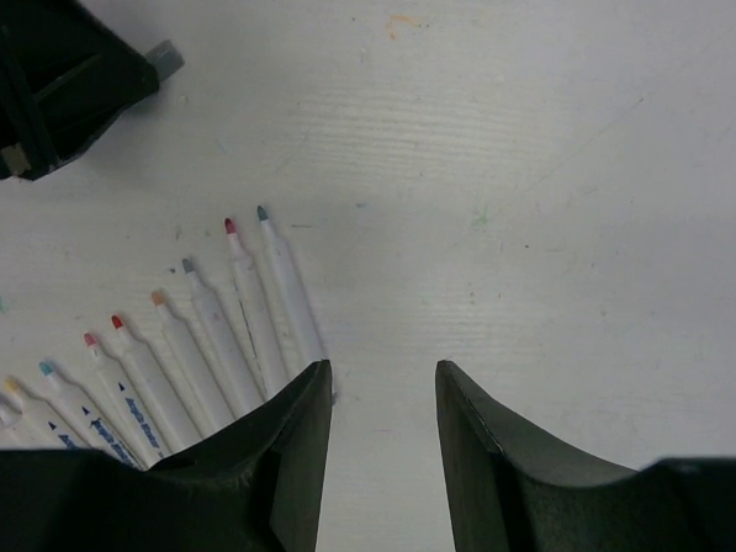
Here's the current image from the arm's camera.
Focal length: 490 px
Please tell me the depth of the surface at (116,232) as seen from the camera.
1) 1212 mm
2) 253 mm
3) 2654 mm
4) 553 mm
2
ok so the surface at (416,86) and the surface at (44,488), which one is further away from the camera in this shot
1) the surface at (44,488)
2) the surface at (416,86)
2
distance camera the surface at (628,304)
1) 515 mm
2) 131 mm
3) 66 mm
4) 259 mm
4
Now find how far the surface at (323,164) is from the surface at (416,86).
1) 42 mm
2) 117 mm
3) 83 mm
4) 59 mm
4
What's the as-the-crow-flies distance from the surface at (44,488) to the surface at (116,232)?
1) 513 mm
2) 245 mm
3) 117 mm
2
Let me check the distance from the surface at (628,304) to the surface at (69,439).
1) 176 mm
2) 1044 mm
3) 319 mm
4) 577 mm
3
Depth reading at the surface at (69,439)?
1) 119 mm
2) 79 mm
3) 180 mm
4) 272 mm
4
